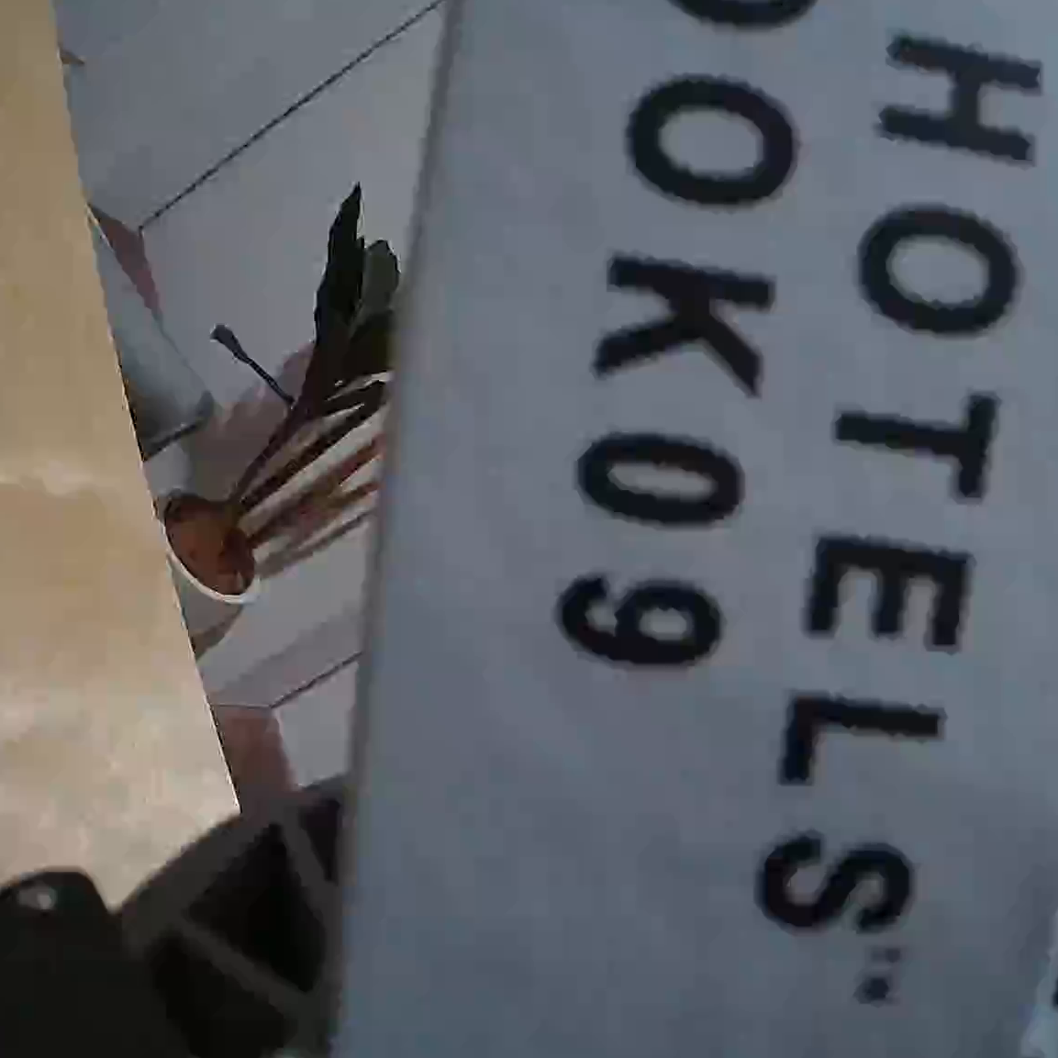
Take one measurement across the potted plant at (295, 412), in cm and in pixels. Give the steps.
Physical size: about 66.8 cm
Edges: (225, 623), (359, 226)
Apparent size = sqrt((359 - 225)^2 + (623 - 226)^2) = 419 px
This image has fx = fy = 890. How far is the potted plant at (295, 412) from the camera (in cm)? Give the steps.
Depth = focal length * physical size / apparent size = 890 * 66.8 / 419 = 141.9 cm
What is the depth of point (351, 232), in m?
1.276
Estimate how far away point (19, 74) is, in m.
0.598
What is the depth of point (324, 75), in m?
2.003
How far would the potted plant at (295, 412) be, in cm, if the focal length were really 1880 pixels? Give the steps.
Depth = focal length * physical size / apparent size = 1880 * 66.8 / 419 = 299.7 cm
